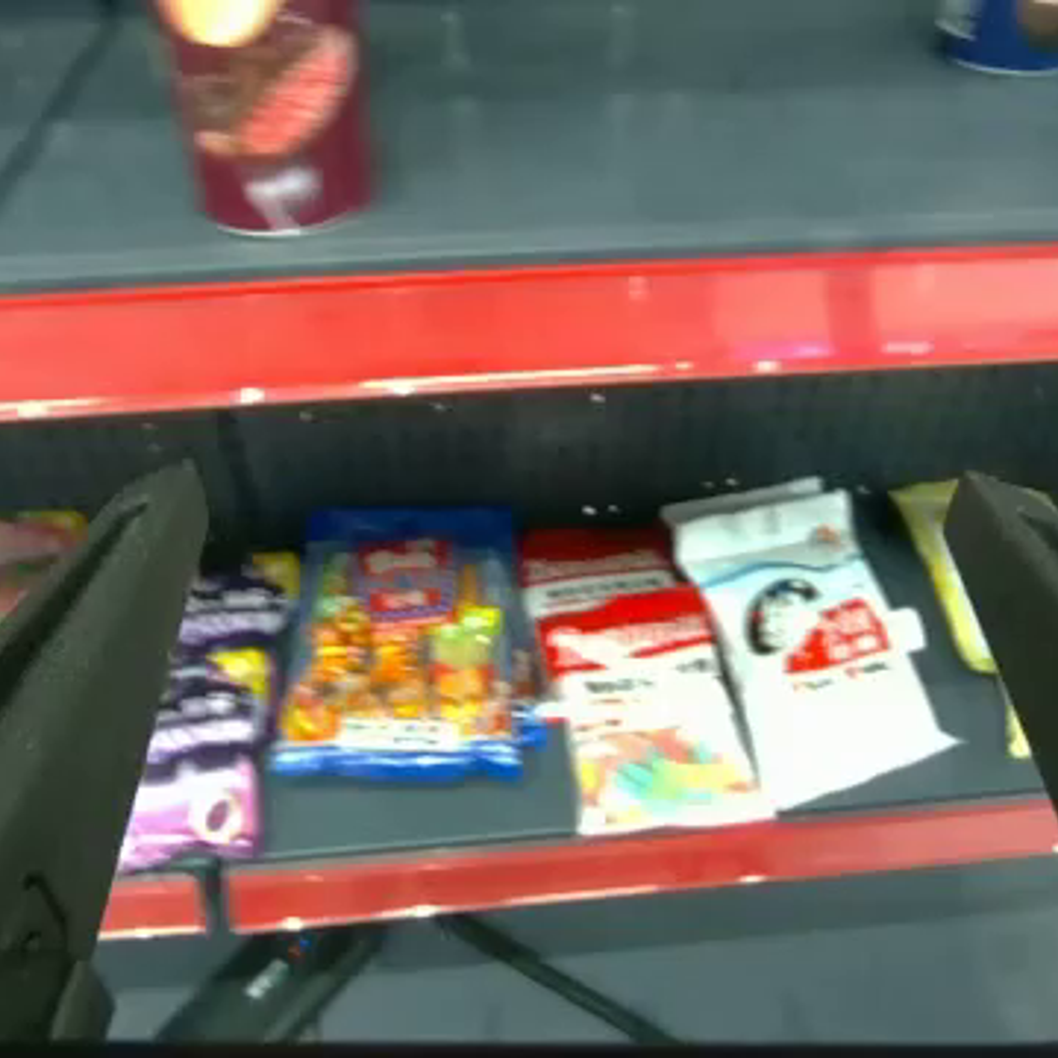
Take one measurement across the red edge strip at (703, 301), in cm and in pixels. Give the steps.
True size ≈ 4.0 cm
Edges: (701, 258), (708, 379)
Apparent size = √((708 - 701)² + (379 - 258)²) = 121 px
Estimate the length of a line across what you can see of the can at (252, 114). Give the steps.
True size ≈ 5.9 cm
Edges: (183, 120), (361, 107)
Apparent size = √((361 - 183)² + (120 - 107)²) = 178 px
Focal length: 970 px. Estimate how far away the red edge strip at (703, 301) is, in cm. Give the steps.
Distance = focal length · true size / apparent size = 970 · 4.0 / 121 = 32.1 cm
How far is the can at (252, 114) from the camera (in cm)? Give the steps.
Distance = focal length · true size / apparent size = 970 · 5.9 / 178 = 32.2 cm
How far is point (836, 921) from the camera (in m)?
0.985
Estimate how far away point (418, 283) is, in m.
0.317
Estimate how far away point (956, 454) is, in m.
0.810
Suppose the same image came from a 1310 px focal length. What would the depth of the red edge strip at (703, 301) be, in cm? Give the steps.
Distance = focal length · true size / apparent size = 1310 · 4.0 / 121 = 43.3 cm
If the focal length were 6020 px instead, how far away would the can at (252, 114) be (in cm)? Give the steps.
Distance = focal length · true size / apparent size = 6020 · 5.9 / 178 = 199.5 cm
